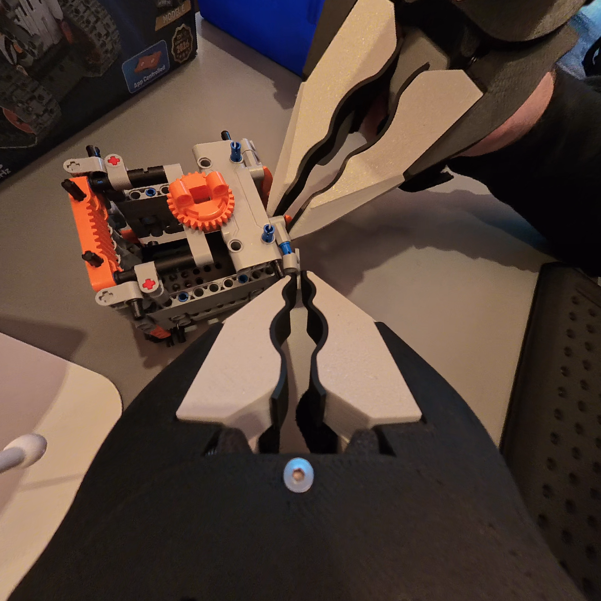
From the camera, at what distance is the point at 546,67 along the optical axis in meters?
0.097

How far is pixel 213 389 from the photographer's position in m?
0.070

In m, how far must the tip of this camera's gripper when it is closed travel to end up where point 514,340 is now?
0.254

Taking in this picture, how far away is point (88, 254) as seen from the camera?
0.101 metres

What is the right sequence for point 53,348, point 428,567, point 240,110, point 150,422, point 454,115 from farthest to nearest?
point 240,110, point 53,348, point 454,115, point 150,422, point 428,567

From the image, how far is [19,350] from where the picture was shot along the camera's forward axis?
16.5 cm

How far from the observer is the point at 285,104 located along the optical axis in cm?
28.3

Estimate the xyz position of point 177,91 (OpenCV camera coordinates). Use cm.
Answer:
(-12.5, -21.1, 25.4)

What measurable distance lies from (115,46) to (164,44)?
53 millimetres

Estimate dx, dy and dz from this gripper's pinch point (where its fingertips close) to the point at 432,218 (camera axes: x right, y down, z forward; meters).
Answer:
(0.148, -0.077, 0.132)

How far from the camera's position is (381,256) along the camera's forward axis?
0.254 metres

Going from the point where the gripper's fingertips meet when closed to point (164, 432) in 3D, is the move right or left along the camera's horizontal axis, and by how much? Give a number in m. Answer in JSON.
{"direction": "left", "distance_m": 0.033}

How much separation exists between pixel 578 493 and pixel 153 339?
35.8 centimetres

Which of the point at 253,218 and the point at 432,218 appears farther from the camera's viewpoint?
the point at 432,218

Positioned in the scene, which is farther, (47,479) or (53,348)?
(53,348)

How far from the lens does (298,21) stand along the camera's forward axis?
0.252m

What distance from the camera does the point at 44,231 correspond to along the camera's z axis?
0.627ft

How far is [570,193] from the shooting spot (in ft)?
0.730

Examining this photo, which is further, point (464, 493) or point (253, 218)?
point (253, 218)

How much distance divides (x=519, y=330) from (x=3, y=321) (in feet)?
1.454

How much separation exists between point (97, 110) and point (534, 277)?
1.561ft

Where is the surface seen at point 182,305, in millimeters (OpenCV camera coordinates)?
(-60, 2, 129)

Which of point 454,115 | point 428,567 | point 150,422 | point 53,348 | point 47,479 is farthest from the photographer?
point 53,348

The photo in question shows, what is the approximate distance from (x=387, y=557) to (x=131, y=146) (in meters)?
0.308

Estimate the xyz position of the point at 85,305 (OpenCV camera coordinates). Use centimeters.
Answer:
(-15.6, 0.3, 18.4)

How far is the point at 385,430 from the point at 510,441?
0.246 metres

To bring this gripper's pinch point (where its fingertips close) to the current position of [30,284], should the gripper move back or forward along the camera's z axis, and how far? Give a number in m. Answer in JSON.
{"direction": "forward", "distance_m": 0.028}
